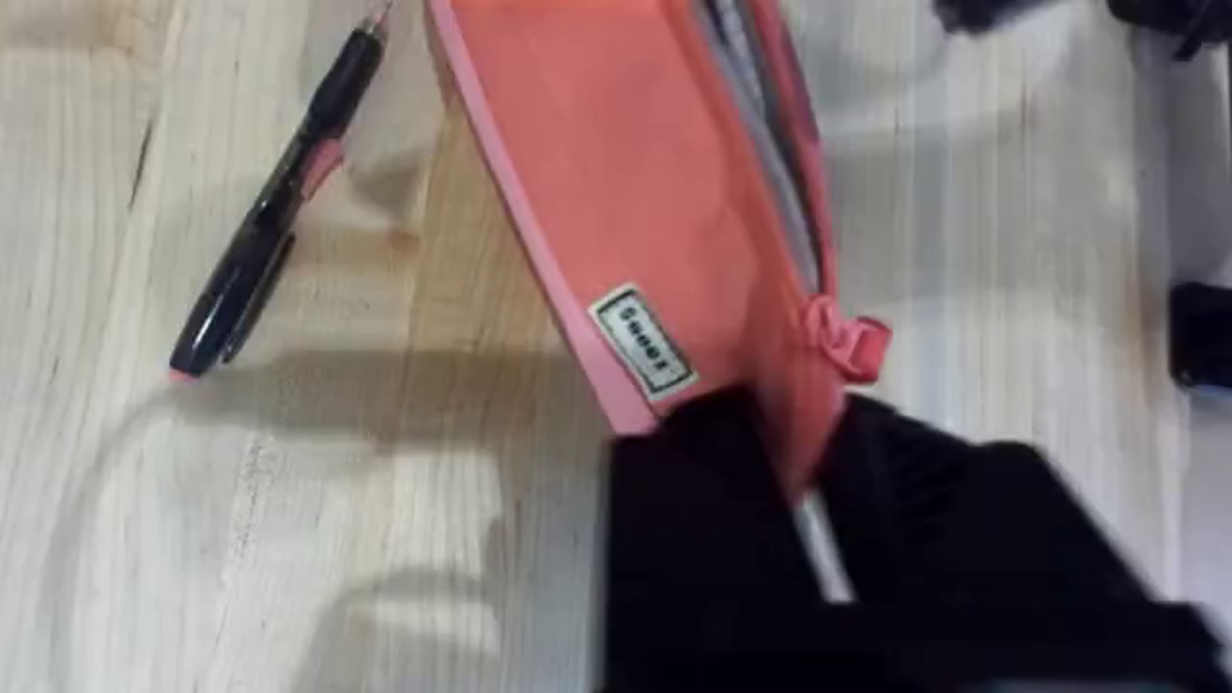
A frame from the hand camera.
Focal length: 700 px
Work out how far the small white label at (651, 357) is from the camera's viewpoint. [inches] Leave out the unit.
7.8

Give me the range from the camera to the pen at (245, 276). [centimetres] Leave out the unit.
22.4

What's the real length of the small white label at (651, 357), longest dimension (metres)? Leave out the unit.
0.033

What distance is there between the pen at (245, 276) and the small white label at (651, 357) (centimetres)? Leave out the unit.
13.3

